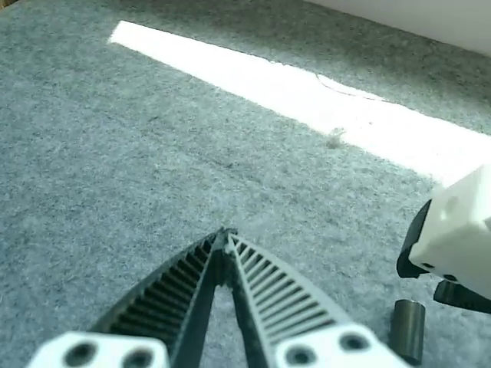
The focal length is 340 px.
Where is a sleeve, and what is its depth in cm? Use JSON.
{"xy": [406, 330], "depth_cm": 20.6}
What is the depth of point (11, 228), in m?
0.248
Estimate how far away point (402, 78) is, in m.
0.367
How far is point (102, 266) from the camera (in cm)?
23.5
